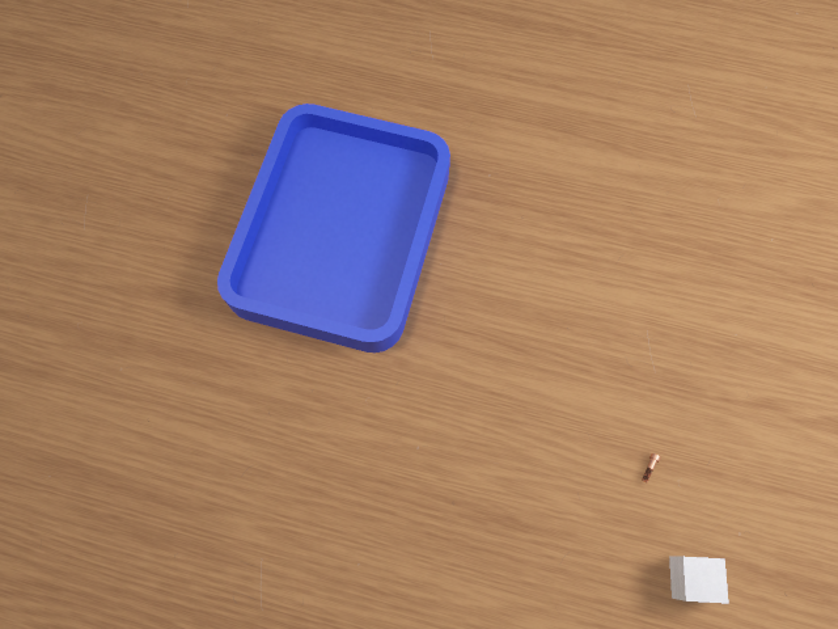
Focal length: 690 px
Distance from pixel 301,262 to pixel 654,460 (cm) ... 26 cm
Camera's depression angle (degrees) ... 71 degrees
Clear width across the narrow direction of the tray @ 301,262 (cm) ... 11 cm
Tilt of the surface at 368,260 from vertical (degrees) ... 90 degrees
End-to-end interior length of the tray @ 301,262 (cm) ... 14 cm
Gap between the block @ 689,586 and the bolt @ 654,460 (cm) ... 4 cm
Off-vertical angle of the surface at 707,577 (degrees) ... 90 degrees
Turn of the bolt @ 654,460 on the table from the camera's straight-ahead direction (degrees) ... 31 degrees
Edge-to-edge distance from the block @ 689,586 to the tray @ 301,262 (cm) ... 22 cm
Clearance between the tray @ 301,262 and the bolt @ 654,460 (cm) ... 18 cm
